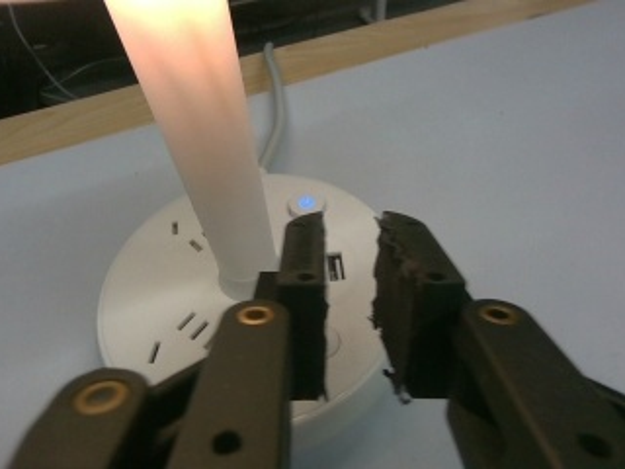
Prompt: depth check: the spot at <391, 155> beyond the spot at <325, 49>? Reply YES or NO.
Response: NO

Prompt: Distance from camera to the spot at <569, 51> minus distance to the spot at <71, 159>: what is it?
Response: The spot at <569, 51> sits 5.0 cm further back.

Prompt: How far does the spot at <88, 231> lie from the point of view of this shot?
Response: Roughly 22.0 cm.

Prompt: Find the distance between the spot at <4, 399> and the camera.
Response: Maybe 16.5 cm.

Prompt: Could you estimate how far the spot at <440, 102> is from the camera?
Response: 27.8 cm.

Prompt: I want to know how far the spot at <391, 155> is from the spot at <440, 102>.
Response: approx 6.4 cm

